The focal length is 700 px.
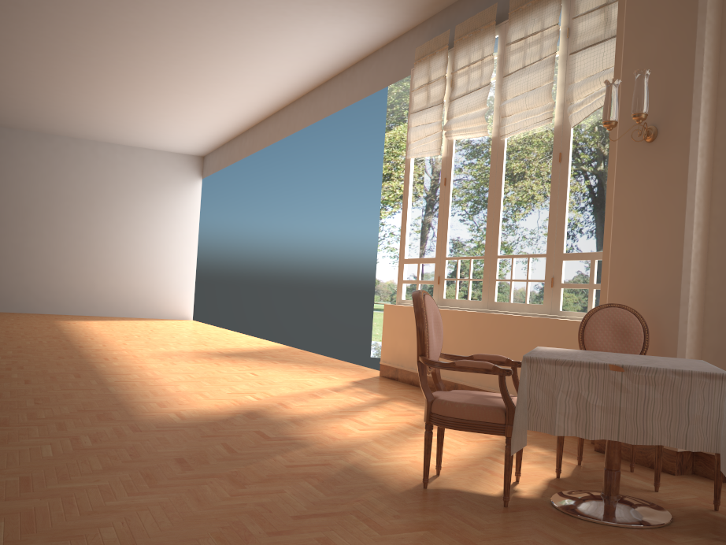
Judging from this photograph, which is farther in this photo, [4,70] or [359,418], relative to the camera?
[4,70]

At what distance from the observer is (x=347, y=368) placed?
27.3 feet

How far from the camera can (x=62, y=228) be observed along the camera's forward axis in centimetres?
1571

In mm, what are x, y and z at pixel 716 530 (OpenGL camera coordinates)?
(1478, -1077, -2888)

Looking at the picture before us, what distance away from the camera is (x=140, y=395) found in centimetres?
536

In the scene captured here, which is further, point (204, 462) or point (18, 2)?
point (18, 2)

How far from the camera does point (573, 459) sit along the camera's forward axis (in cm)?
408

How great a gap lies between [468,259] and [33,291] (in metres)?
12.1

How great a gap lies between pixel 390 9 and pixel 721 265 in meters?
5.04

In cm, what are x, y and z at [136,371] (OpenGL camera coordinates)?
(-220, -96, -678)

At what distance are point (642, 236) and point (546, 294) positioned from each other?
1.52 meters

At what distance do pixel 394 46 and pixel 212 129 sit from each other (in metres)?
6.53

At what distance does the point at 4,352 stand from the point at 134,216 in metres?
9.12

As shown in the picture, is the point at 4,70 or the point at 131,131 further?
the point at 131,131

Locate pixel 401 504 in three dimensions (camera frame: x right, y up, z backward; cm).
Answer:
(17, -99, -297)

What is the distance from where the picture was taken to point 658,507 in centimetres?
312

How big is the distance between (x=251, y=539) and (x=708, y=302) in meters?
2.86

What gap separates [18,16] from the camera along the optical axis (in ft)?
28.3

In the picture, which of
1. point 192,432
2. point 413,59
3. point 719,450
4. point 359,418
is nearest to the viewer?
point 719,450

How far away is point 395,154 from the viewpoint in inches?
553

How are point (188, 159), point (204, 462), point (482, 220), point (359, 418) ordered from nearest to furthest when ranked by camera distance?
point (204, 462) < point (359, 418) < point (482, 220) < point (188, 159)

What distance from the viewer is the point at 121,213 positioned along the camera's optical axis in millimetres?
16273

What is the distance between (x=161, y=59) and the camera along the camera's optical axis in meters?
9.89
